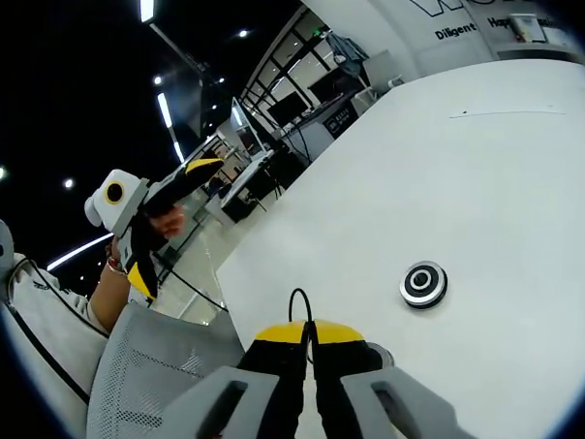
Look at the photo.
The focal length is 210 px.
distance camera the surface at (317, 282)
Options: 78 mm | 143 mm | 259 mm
259 mm
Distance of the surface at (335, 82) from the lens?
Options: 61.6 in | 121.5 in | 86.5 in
86.5 in
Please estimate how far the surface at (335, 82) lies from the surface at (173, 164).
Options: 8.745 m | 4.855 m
4.855 m
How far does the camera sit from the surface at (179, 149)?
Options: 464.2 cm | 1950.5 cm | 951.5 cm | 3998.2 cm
464.2 cm
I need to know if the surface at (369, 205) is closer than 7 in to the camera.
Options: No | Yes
No
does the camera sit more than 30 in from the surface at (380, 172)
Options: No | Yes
No
